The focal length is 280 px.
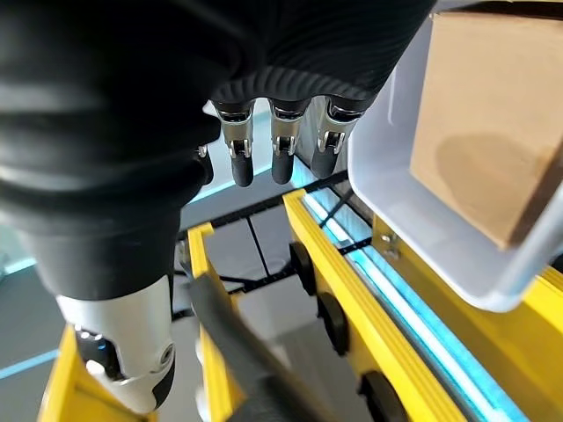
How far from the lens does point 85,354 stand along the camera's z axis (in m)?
0.082

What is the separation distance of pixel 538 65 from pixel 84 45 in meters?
0.440

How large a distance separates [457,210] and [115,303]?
559 mm

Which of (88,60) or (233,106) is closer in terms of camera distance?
(88,60)

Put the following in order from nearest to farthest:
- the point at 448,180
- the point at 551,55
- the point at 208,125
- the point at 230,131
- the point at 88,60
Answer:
the point at 88,60, the point at 208,125, the point at 230,131, the point at 551,55, the point at 448,180

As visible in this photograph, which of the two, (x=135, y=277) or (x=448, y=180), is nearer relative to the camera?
(x=135, y=277)

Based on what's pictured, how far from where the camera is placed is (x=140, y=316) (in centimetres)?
7.7

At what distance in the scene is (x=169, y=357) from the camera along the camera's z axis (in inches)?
3.95

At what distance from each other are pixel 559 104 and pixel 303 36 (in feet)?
1.269

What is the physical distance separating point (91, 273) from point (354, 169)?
0.623 meters

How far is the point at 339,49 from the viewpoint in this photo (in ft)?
0.233

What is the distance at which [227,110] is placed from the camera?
0.401ft

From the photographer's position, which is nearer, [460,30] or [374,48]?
[374,48]

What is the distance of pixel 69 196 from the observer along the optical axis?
0.052 meters

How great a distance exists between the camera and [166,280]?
0.263 feet

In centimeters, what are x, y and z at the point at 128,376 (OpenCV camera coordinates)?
(-4.5, 4.9, 9.0)

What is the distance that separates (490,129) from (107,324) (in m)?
0.494

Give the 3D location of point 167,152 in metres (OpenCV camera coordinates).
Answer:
(-0.020, -0.015, 0.056)

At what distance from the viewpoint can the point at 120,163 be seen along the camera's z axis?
0.050 meters

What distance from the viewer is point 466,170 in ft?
1.464

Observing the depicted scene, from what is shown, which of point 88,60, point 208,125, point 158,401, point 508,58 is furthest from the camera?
point 508,58

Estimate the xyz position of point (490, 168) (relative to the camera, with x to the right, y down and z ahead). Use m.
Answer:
(0.322, -0.082, 0.404)

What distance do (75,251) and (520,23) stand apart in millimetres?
459
